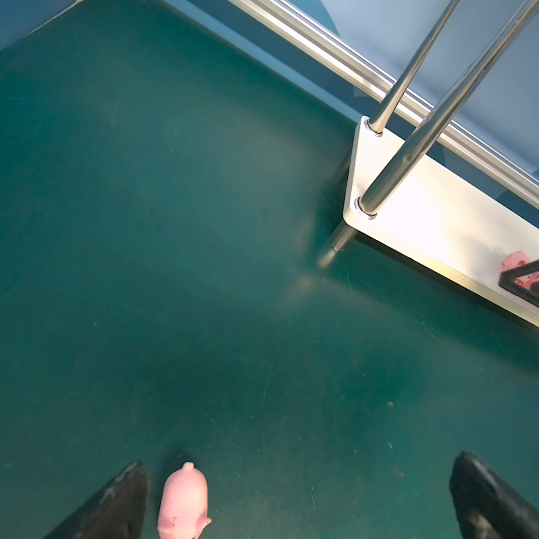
Which of the gripper's sides, right or left, faces away from the pink pig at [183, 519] from the wrist camera's view?
right
Seen through the front of a slide of this image, which side holds the pink pig, right or left?
left
